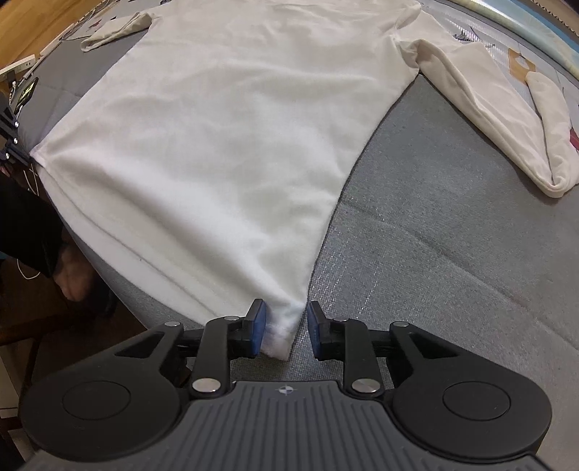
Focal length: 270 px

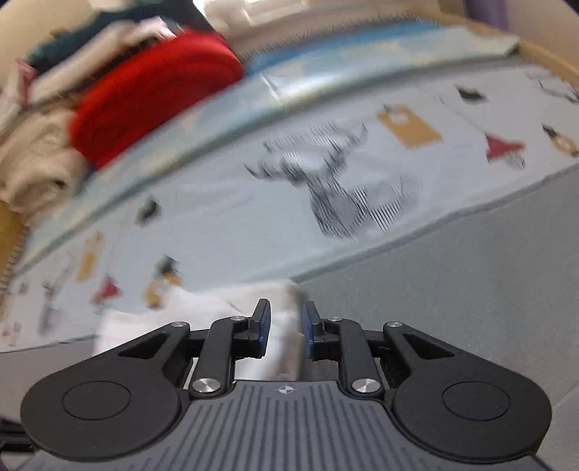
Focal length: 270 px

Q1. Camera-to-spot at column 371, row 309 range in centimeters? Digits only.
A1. 20.8

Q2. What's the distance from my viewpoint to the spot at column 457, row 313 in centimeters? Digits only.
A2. 17.7

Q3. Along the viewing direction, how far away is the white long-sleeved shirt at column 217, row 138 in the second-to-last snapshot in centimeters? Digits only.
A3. 23.0

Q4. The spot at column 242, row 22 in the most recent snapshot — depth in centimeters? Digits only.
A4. 87.3

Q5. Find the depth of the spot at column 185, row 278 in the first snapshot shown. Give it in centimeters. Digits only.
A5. 18.7

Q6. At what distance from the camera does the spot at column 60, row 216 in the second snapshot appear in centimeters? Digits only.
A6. 68.2

